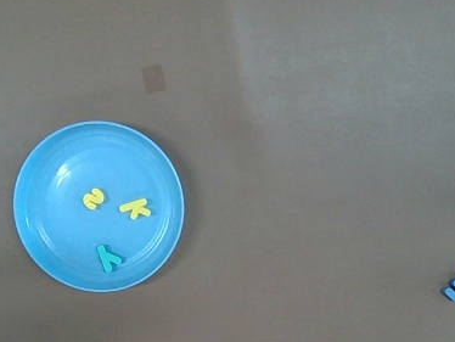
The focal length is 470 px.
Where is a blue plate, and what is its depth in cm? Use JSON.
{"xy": [111, 247], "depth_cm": 56.8}
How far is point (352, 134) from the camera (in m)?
0.545
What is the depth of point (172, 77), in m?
0.543
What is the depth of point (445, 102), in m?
0.536
